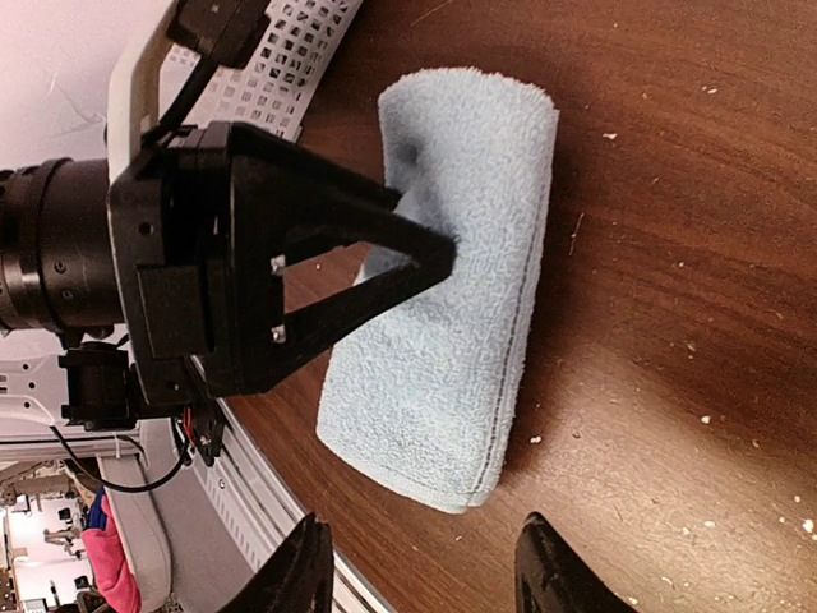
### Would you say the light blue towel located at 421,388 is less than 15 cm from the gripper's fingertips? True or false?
true

